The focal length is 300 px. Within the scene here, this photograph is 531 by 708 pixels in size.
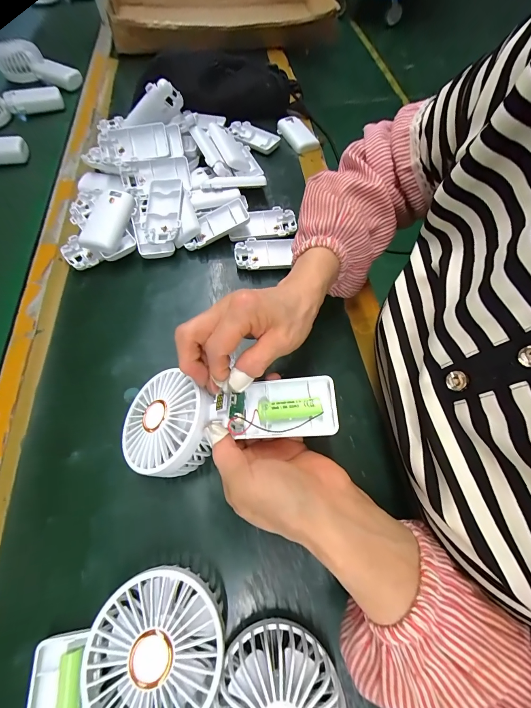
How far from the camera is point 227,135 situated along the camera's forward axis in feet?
1.57

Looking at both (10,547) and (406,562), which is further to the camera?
(10,547)

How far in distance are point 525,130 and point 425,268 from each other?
0.09m

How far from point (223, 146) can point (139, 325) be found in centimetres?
35.1

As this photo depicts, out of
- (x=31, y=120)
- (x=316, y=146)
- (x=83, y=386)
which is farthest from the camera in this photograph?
(x=31, y=120)

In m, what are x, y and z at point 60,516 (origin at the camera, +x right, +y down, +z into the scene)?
(-0.178, 0.141, 0.257)

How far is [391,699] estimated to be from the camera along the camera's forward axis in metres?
0.16

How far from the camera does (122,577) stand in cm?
24.0

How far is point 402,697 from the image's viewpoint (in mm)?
159

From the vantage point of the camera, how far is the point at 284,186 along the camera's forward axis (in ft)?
1.55

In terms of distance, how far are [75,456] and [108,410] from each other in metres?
0.05

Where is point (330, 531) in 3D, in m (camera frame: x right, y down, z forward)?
(0.036, 0.099, 0.170)

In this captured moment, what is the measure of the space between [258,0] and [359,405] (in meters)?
1.49

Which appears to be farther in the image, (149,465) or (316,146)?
(316,146)

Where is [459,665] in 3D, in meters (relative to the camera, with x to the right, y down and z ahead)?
(0.097, 0.156, 0.154)

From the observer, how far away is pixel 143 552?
24.9 cm

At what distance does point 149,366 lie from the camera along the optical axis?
323mm

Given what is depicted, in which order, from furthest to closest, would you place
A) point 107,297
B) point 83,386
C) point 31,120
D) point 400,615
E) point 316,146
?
point 31,120 → point 316,146 → point 107,297 → point 83,386 → point 400,615

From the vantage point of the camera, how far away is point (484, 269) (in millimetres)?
183

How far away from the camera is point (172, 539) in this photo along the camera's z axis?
0.842ft

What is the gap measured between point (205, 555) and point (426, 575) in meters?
0.17

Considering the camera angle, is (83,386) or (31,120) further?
(31,120)

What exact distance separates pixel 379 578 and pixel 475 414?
0.351ft
